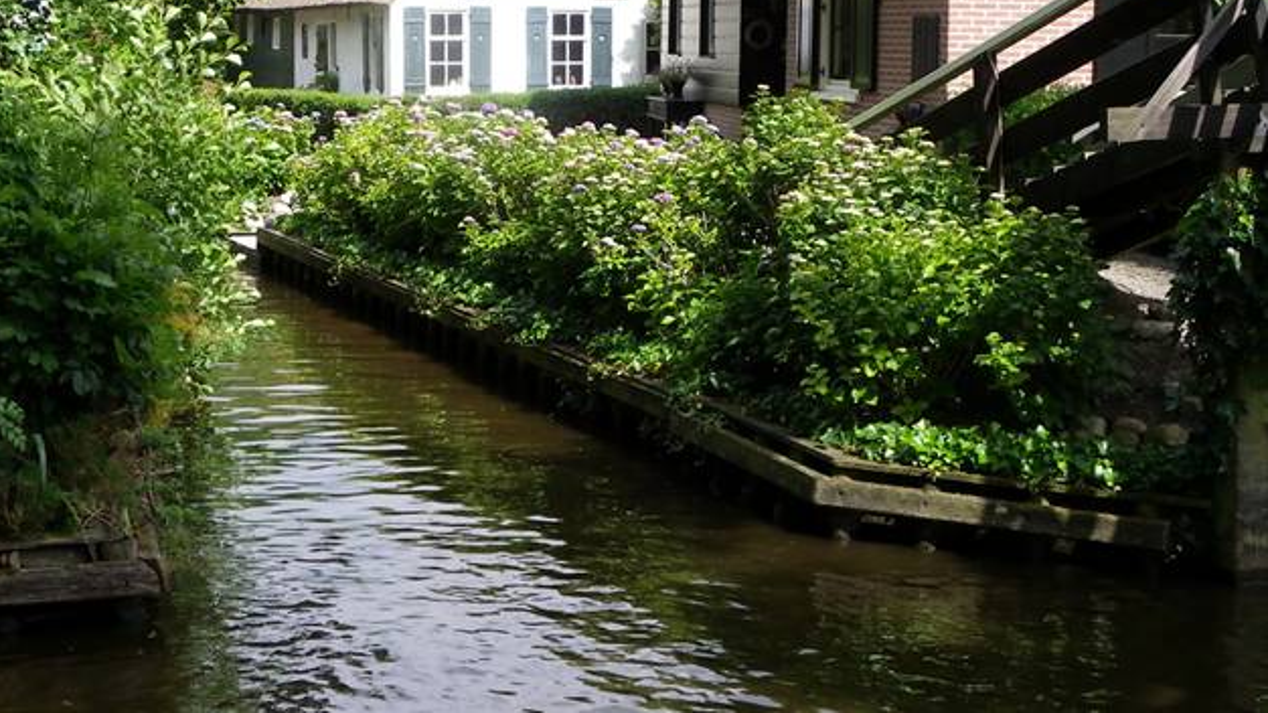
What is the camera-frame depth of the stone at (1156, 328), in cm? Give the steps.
Edge pixels: (1132, 328), (1174, 331)
True size across the line of sight ~ 28.3 cm
Size in pixels = sqrt((1174 - 1132)**2 + (331 - 328)**2) = 42 px
Focal length ~ 1880 px
Distance from the camera = focal length * true size / size in pixels = 1880 * 28.3 / 42 = 1266.8 cm
